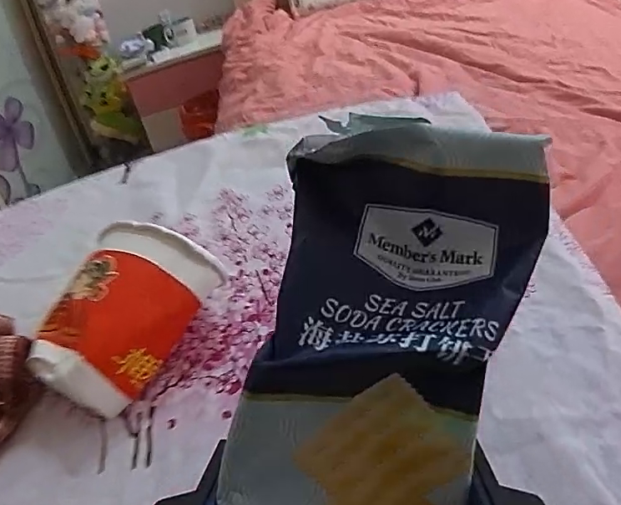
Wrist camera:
estimated depth of the surface at x=373, y=380 ... 0.093 m
farther from camera (the surface at x=22, y=193 vs the surface at x=285, y=68) ... the surface at x=22, y=193
the surface at x=434, y=7 / the surface at x=435, y=322 distance ... 1.742 m
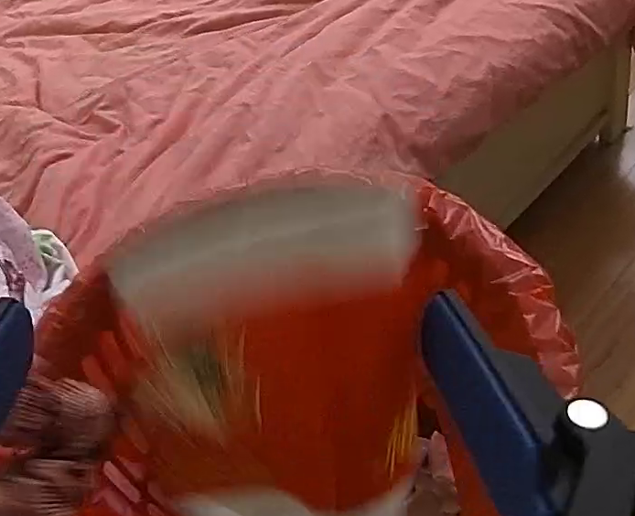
estimated depth of the surface at x=371, y=16 ... 0.808 m
farther from camera (the surface at x=621, y=448 vs the surface at x=224, y=166) ... the surface at x=224, y=166
the surface at x=224, y=166 / the surface at x=48, y=77 distance ... 0.623 m
